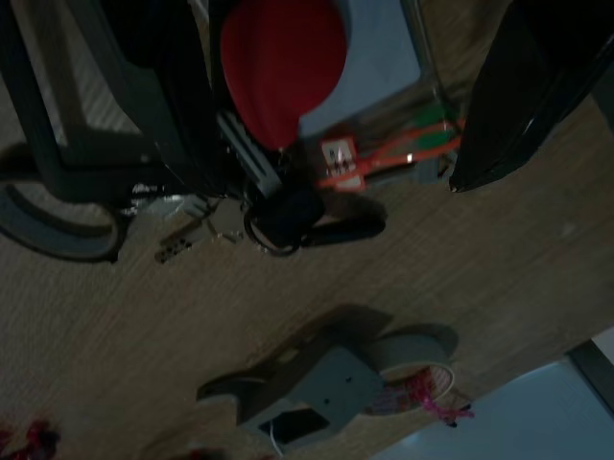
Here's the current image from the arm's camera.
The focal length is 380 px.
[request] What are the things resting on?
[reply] A wood-grain surface
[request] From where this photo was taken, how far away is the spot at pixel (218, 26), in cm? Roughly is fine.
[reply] About 11 centimetres
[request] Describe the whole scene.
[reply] A dim view looks down on a cluttered wood-grain surface, with dark gripper parts at the top. Near them are a rounded red object, a bunch of keys and something with orange strips. Lower down is a grey angular part beside a ring-shaped item with something pink in it.
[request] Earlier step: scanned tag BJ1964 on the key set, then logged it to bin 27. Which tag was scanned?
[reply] BJ1964
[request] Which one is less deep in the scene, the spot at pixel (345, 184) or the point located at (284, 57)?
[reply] The point located at (284, 57)
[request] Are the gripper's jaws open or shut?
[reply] The gripper's jaws are open.
